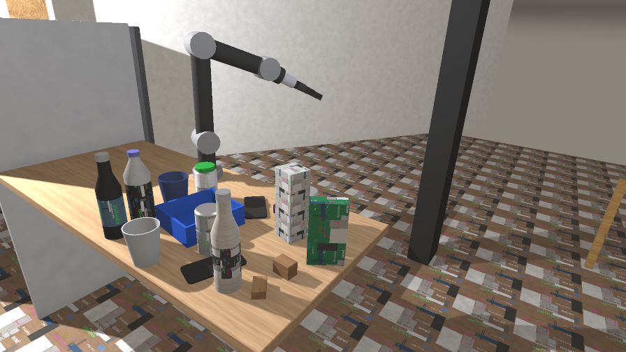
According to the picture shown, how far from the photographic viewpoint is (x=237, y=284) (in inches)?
30.16

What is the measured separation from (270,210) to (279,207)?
0.18 metres

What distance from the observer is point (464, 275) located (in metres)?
1.97

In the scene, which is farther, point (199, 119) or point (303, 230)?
point (199, 119)

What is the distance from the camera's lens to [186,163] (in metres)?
1.46

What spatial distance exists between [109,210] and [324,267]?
567 mm

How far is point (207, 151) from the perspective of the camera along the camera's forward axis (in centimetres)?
127.0

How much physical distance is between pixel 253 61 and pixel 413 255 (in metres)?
1.44

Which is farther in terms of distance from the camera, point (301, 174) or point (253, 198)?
point (253, 198)

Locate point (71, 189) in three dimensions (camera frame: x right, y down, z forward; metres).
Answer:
(-0.821, 0.046, 1.194)

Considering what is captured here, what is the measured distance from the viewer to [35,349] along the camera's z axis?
1.41 metres

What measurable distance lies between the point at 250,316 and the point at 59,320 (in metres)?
1.34

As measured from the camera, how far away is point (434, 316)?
1.67 metres

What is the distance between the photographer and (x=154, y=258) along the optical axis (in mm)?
833

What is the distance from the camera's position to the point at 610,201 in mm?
1931

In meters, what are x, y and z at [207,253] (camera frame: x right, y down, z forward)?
(-0.261, 0.194, 0.873)

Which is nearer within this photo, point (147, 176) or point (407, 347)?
point (147, 176)
